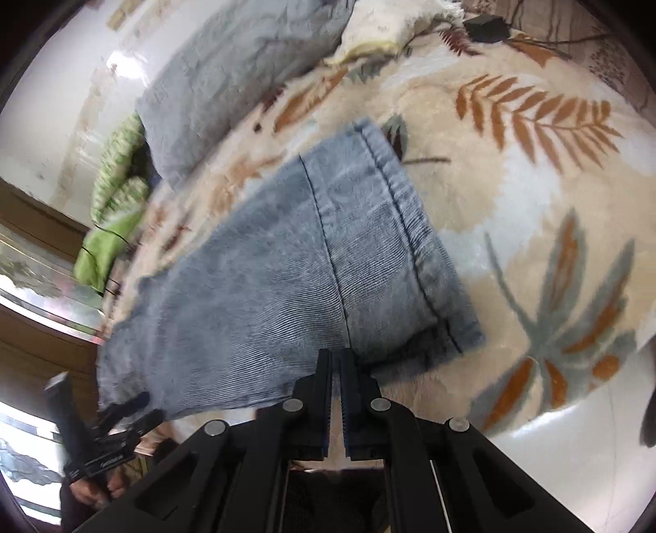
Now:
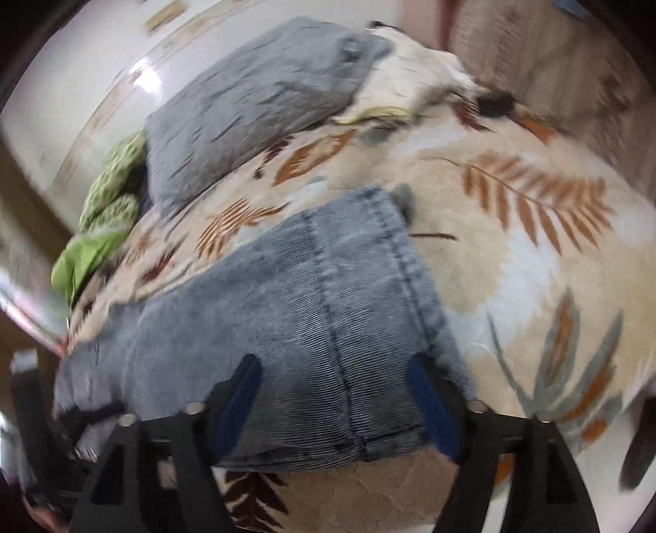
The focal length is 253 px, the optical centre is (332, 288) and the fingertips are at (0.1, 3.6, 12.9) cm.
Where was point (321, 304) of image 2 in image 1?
[322, 238]
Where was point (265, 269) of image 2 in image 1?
[270, 214]
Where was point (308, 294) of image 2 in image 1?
[310, 232]
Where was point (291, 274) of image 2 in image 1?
[293, 215]
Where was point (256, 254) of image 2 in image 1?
[260, 202]
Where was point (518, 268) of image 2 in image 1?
[516, 188]
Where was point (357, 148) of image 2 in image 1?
[347, 87]
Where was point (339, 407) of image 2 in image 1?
[343, 336]
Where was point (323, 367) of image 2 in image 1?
[329, 299]
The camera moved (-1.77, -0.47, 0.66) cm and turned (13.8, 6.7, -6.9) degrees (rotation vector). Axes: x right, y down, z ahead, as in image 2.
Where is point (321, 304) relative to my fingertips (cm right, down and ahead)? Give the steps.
Same point in image 1: (322, 238)
Lens distortion: small
Without the rotation = (322, 238) rotated by (-13.8, -6.7, 6.9) degrees = (295, 297)
Shift in x = 295 - 321 = -26 px
Pixels from centre = 295 - 332 = -37 px
Depth = (focal length * move right - pixels from centre * move ahead) / shift = (253 * (-1.77) - (-37) * 0.66) / (-26) = (-447.81 - (-24.42)) / (-26) = -423.39 / (-26) = 16.3 cm
Right of the camera = (x - centre x) * depth / focal length = (321 - 332) * 16.3 / 253 = -0.7 cm
Down from the camera = (y - centre y) * depth / focal length = (304 - 288) * 16.3 / 253 = 1.0 cm
Offset = (right, down, depth) - fingertips = (-0.7, 1.0, 16.3) - (0.1, 3.6, 12.9) = (-0.8, -2.6, 3.4) cm
Is that point where the fingertips would close? no
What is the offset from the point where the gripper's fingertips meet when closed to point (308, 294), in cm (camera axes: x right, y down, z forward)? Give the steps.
Same point in image 1: (310, 232)
Lens distortion: small
Without the rotation = (310, 232) rotated by (-13.8, -6.7, 6.9) degrees = (284, 289)
Shift in x = 284 - 308 = -24 px
Pixels from centre = 284 - 332 = -48 px
Depth = (focal length * move right - pixels from centre * move ahead) / shift = (253 * (-1.77) - (-48) * 0.66) / (-24) = (-447.81 - (-31.68)) / (-24) = -416.13 / (-24) = 17.3 cm
Right of the camera = (x - centre x) * depth / focal length = (308 - 332) * 17.3 / 253 = -1.6 cm
Down from the camera = (y - centre y) * depth / focal length = (294 - 288) * 17.3 / 253 = 0.4 cm
Offset = (right, down, depth) - fingertips = (-1.6, 0.4, 17.3) - (0.1, 3.6, 12.9) = (-1.7, -3.2, 4.4) cm
Is that point where the fingertips would close? no
